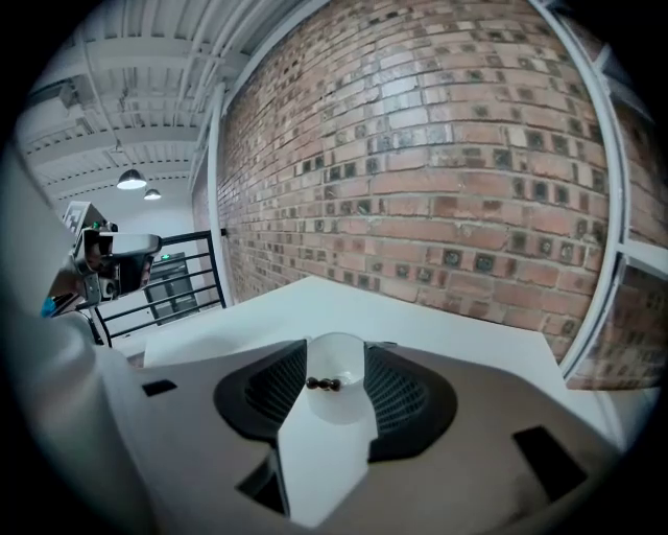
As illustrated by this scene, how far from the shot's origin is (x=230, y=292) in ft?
4.61

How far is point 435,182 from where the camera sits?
320mm

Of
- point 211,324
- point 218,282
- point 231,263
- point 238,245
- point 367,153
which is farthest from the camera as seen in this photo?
point 231,263

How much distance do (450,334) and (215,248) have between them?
5.565 ft

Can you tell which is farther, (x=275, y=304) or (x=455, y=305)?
(x=275, y=304)

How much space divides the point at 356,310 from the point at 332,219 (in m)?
0.32

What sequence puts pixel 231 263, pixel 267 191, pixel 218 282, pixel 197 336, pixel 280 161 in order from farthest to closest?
pixel 231 263
pixel 218 282
pixel 267 191
pixel 280 161
pixel 197 336

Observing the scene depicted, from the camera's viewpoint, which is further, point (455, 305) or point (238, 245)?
point (238, 245)

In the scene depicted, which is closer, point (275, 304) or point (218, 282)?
point (275, 304)

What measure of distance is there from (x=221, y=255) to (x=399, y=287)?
151.4 cm

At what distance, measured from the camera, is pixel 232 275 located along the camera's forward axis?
5.427 feet

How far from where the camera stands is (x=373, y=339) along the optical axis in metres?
0.30

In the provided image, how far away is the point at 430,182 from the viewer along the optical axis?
1.077 feet

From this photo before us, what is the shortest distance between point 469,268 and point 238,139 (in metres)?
1.64

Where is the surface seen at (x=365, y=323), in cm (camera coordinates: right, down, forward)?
(7.5, 14.2, 36.0)

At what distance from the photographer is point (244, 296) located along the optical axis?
147.2 centimetres

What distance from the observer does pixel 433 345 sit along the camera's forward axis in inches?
10.47

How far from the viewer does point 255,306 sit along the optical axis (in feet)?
1.42

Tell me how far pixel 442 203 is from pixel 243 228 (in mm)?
1264

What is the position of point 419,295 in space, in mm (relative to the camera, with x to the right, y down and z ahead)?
(240, 88, 411)

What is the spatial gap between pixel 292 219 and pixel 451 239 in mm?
616

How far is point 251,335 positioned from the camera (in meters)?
0.31

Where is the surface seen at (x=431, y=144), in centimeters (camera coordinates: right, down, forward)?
(24.0, -29.5, 29.7)
